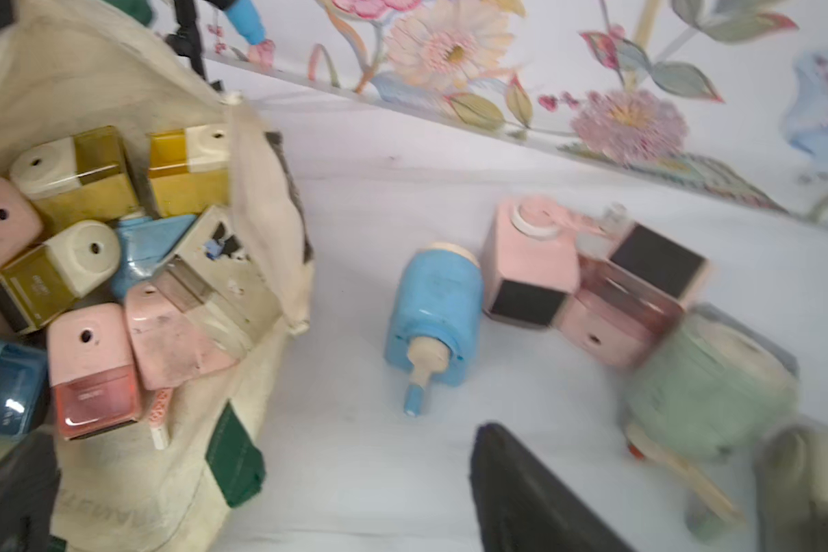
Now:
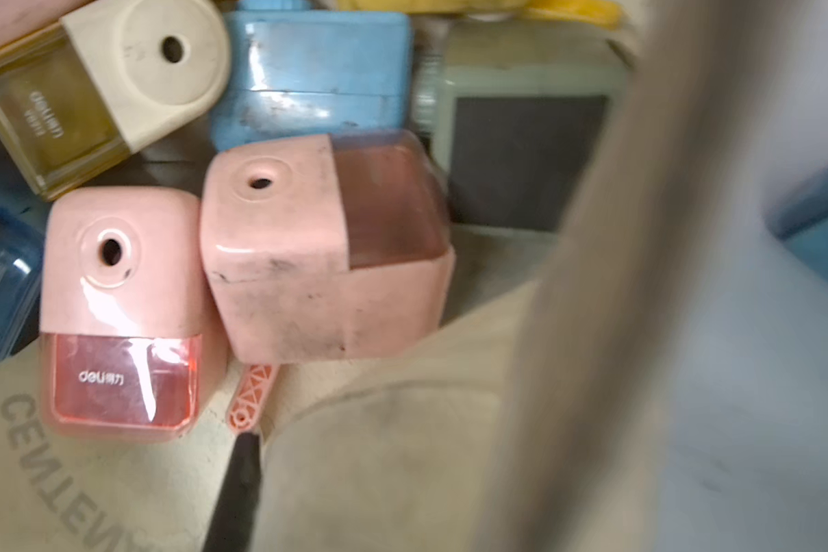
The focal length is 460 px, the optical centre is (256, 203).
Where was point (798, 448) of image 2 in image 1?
[378, 396]
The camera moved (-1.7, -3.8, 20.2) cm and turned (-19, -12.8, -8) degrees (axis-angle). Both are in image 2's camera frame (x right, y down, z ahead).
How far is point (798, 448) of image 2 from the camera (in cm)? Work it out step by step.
Match in image 1: (378, 396)
Lens distortion: small, but non-square pixels can throw off triangulation
Depth by eye ≈ 15.1 cm
